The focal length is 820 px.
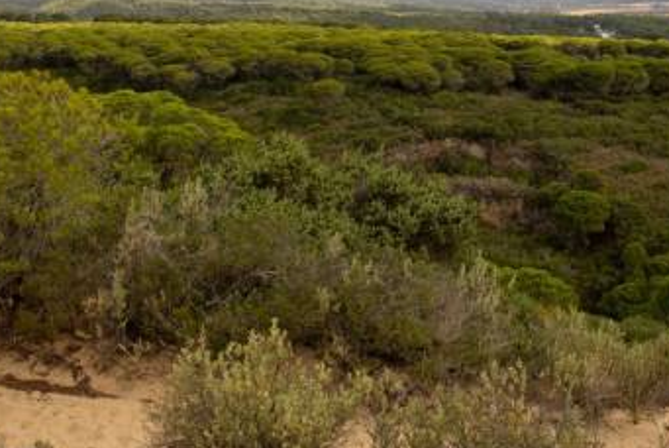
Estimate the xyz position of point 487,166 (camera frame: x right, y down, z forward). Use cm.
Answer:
(497, -189, 2606)

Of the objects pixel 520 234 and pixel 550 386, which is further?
pixel 520 234

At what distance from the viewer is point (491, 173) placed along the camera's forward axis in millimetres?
25333

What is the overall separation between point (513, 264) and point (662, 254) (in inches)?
143

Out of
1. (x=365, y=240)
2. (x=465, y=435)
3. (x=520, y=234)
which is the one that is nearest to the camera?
(x=465, y=435)

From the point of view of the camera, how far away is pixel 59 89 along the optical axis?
821cm

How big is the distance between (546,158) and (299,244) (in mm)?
19798

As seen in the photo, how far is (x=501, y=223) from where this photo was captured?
2251 centimetres

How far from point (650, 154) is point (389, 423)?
24309 millimetres

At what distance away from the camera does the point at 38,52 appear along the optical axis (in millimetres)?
35591

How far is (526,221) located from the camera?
22.5 meters

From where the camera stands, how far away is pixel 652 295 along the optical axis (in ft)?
49.7

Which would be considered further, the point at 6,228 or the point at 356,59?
the point at 356,59

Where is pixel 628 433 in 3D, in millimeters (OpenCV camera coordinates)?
(2355, 1656, 6551)

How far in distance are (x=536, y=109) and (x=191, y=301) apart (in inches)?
1053

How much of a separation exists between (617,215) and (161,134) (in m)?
11.9

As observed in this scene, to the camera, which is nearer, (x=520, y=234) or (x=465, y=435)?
(x=465, y=435)

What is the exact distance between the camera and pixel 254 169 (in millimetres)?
11181

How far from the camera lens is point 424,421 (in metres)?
4.31

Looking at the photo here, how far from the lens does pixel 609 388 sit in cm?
689

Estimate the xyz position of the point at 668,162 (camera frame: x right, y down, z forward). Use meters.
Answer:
(10.75, -1.98, 25.48)

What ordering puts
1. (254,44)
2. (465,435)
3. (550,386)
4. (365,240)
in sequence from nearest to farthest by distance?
(465,435), (550,386), (365,240), (254,44)

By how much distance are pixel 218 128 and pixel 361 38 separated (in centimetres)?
2423
